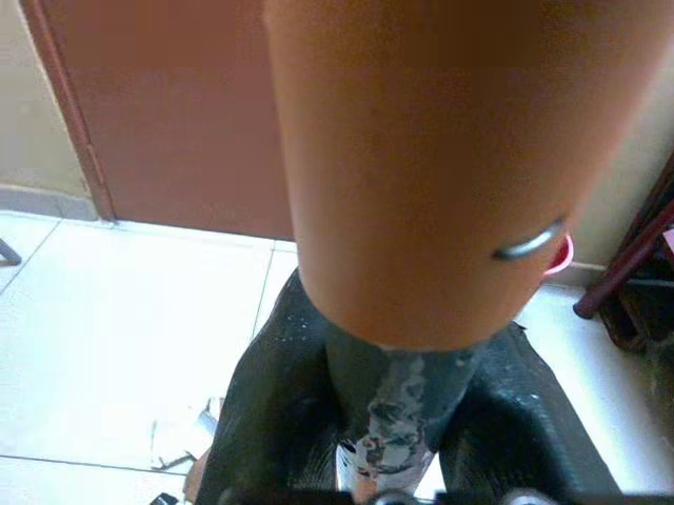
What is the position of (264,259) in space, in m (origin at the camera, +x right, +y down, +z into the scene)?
(-0.185, 0.015, 1.057)

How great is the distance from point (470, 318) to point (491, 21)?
0.037 metres

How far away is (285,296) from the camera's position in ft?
0.237

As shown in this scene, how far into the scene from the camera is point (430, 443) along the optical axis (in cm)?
6.7

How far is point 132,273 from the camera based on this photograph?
0.987m

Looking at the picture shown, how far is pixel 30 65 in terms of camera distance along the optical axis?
0.838 meters

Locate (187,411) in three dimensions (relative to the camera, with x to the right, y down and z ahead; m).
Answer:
(-0.283, 0.295, 0.795)

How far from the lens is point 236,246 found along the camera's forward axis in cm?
107.8

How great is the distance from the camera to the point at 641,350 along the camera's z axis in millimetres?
1005

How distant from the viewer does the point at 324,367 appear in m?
0.063

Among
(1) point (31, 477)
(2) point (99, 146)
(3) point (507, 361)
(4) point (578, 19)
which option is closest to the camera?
(4) point (578, 19)

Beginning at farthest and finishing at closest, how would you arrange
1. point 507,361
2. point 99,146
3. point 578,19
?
point 99,146 > point 507,361 > point 578,19

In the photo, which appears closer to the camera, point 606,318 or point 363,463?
point 363,463

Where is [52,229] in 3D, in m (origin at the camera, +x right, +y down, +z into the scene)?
(-0.711, -0.058, 1.056)

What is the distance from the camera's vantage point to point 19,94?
0.881 metres

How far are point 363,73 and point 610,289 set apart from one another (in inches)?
45.39

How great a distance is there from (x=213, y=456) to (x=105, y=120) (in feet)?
3.345

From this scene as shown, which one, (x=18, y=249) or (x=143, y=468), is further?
(x=18, y=249)

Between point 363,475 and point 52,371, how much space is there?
94.7cm

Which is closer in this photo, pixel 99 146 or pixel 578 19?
pixel 578 19

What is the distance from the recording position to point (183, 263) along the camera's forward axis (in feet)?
3.350

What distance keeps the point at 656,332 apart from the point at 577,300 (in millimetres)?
215

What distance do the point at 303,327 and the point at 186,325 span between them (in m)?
0.915
